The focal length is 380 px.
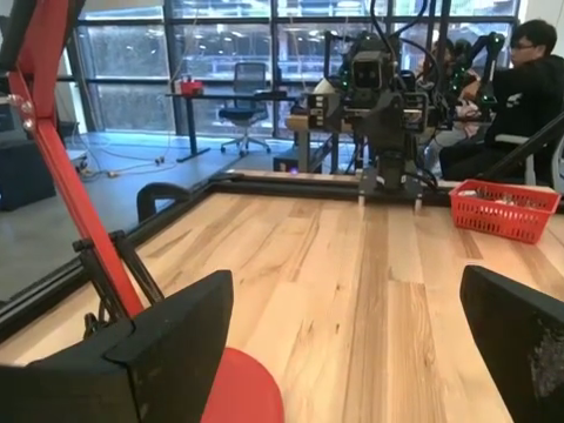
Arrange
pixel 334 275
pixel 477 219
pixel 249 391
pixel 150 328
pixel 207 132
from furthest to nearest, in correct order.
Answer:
pixel 207 132 → pixel 477 219 → pixel 334 275 → pixel 249 391 → pixel 150 328

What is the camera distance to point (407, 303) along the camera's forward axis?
16.28 inches

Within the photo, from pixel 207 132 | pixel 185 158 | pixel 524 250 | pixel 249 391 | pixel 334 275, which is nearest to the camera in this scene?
pixel 249 391

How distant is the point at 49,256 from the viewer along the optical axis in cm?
251.9

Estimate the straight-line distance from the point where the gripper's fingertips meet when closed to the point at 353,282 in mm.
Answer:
364

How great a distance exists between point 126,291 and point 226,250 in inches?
11.99

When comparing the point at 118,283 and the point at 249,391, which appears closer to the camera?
the point at 118,283

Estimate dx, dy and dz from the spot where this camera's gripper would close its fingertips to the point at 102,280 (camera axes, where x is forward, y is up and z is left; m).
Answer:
(0.147, -0.024, 0.135)

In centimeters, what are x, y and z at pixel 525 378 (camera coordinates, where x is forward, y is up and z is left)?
(7.5, -3.6, -5.2)

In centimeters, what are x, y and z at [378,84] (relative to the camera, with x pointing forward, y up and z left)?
(54.6, 18.6, -14.2)

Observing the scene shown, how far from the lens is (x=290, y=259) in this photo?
0.524m

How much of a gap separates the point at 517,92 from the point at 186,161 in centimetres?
352.9

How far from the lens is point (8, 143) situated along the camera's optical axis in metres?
3.417

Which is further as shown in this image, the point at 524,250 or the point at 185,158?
the point at 185,158

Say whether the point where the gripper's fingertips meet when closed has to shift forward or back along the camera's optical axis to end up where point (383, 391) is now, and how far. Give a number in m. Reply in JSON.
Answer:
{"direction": "forward", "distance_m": 0.192}

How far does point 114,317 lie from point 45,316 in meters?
0.222

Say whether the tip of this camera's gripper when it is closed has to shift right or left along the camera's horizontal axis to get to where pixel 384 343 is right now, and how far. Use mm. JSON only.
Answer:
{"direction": "right", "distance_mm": 78}

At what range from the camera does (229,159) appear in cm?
439.3

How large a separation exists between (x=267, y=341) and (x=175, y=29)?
15.883 feet

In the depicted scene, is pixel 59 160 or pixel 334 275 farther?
pixel 334 275

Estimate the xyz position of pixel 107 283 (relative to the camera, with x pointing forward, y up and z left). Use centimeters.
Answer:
(25.4, -4.6, 11.1)

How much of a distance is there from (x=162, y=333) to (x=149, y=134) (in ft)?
17.312

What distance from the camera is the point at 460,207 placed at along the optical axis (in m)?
0.598

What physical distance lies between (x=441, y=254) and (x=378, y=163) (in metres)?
0.259

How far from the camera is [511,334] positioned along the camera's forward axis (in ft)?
0.261

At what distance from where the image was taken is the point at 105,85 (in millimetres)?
4924

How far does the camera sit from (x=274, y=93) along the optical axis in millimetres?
4249
